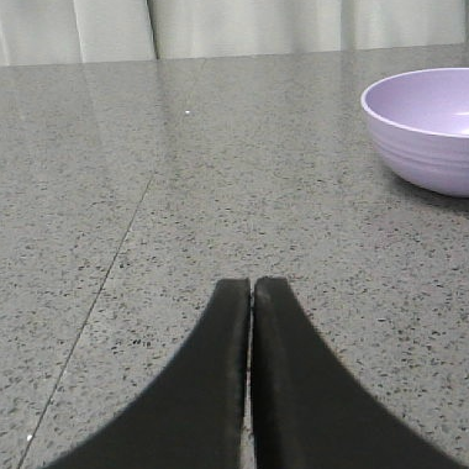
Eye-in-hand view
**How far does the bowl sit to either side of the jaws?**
right by 139 millimeters

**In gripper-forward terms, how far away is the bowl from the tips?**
~341 millimeters

